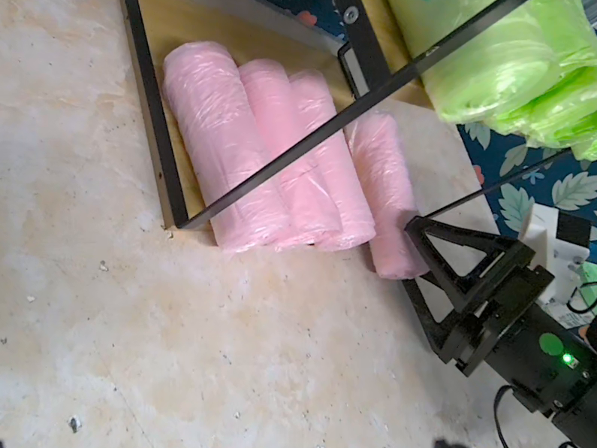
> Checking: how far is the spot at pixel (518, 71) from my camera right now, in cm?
22cm
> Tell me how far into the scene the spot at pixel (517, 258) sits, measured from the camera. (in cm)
39cm
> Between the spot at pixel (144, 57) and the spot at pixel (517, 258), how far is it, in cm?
30cm
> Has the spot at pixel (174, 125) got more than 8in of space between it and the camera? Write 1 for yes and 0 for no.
1
